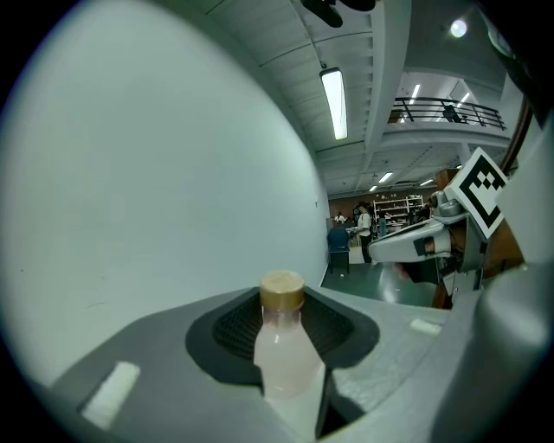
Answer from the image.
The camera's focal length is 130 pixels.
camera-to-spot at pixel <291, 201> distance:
1.01 meters
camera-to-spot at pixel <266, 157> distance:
0.74 meters
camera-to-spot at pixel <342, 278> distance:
1.82 meters
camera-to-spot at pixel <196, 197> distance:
0.35 meters
